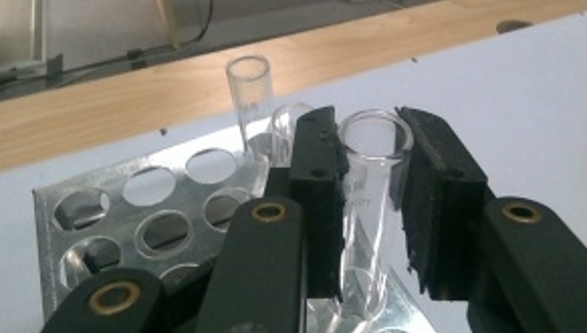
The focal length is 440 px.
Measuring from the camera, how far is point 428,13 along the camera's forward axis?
0.440 m

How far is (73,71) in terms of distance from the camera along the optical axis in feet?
4.896

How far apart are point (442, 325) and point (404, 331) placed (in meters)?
0.086

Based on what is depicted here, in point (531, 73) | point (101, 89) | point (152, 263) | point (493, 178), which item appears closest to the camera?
point (152, 263)

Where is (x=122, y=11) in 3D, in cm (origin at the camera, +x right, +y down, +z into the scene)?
(-68.9, -62.8, 177.2)

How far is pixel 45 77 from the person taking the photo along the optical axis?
57.73 inches

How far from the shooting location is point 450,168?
80 mm

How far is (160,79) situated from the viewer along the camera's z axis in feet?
1.194

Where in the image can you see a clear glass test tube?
(374,170)

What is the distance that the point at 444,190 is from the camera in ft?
0.256

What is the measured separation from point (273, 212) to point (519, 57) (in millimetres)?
348

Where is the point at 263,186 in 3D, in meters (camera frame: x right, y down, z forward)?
(-0.011, 0.007, 0.166)

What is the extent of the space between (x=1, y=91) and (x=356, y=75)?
1.457m

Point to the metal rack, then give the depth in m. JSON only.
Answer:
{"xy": [146, 200], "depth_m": 0.161}

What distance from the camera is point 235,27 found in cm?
165.3

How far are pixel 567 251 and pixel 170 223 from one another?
0.407 ft

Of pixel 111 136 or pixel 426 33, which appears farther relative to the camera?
pixel 426 33

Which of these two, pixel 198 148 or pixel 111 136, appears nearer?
pixel 198 148

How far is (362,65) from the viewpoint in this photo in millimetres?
376
